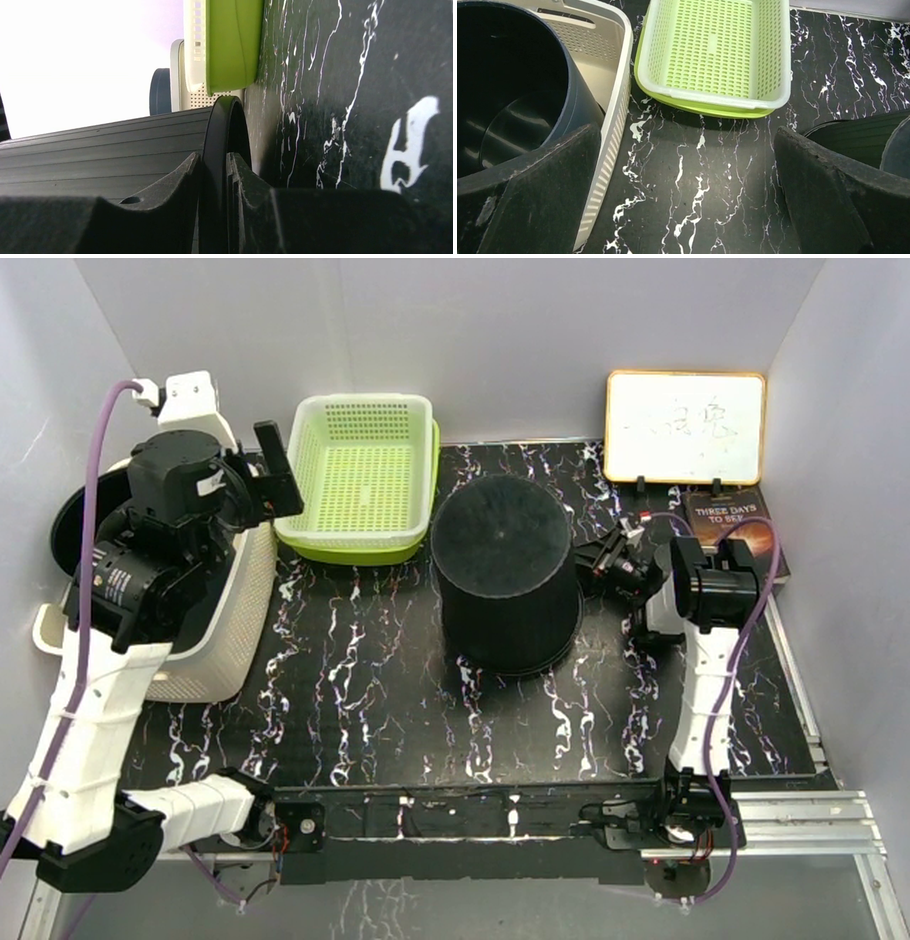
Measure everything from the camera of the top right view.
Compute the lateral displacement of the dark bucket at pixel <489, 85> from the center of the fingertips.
12.3 inches to the left
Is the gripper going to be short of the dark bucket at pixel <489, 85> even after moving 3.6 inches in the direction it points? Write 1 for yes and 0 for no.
1
